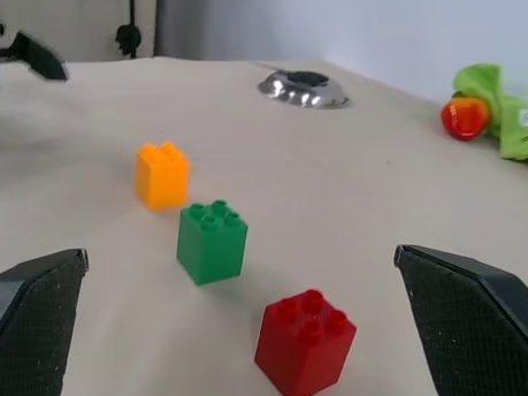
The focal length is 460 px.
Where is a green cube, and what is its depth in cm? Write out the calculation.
Pixel: (213, 233)
Endpoints: (208, 282), (216, 201)
Size in pixels = sqrt((216 - 208)**2 + (282 - 201)**2) = 81 px
Physical size ~ 5.1 cm
Distance from the camera = focal length * physical size / size in pixels = 460 * 5.1 / 81 = 29.0 cm
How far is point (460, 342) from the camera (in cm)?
7.8
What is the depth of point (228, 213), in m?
0.278
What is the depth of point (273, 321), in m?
0.214
